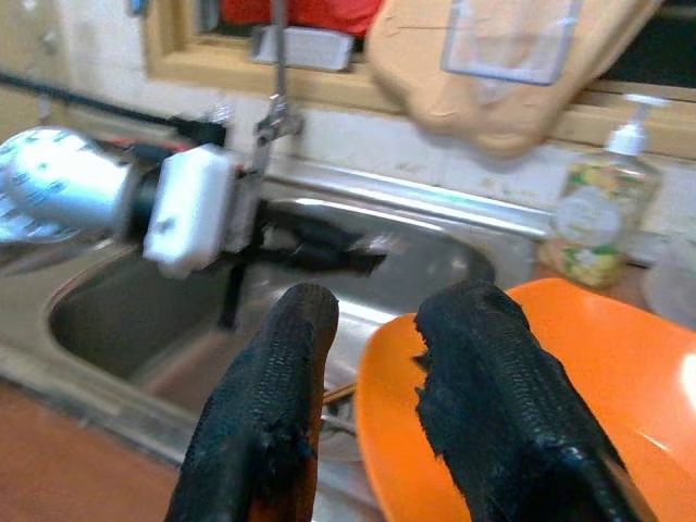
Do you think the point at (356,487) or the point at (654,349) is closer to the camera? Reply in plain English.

Going with the point at (356,487).

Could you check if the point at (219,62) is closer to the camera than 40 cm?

no

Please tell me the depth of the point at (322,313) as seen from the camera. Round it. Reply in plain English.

The camera is 9 cm from the point at (322,313).

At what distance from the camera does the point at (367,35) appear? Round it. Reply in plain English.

It's 62 cm away.

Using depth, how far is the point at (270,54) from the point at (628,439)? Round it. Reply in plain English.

Looks like 66 cm.

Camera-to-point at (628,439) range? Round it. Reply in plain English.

Approximately 24 cm.

